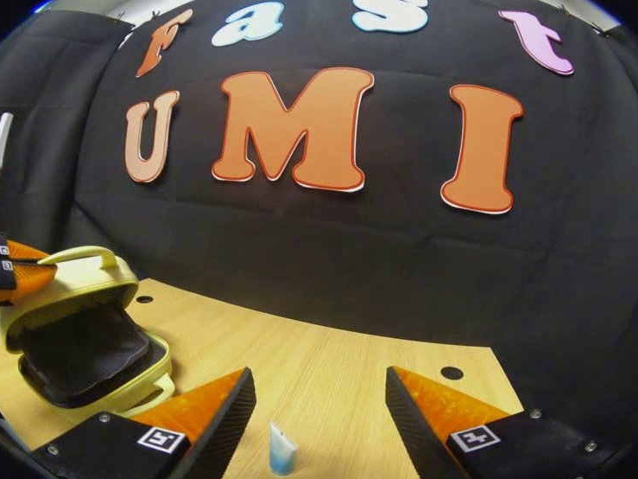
Prompt: Which is nearest the camera out of the point at (472, 388) and the point at (318, 285)?
Response: The point at (472, 388)

Prompt: How far is the point at (318, 285) to the point at (281, 112)? Report lengths in m.
Response: 0.447 m

Prompt: From the camera, how far is the point at (259, 172)? Report lengths in m.
Response: 0.586 m

Prompt: depth of the point at (398, 243)
Report lengths in m.
Response: 0.548 m

Prompt: Okay, the point at (428, 430) versus the point at (390, 297): which one's closer to the camera?
Response: The point at (428, 430)

